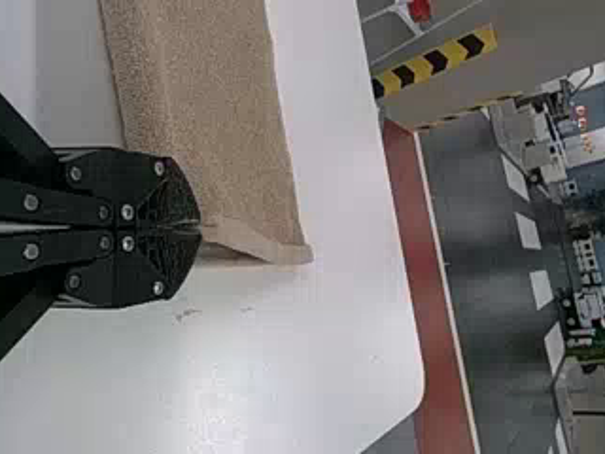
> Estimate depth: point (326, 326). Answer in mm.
358 mm
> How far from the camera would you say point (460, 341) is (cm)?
291.8 cm
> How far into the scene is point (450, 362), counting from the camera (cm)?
270.5 cm
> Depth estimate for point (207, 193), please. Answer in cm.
28.1 cm
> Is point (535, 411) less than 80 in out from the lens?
no
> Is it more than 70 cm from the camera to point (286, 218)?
no
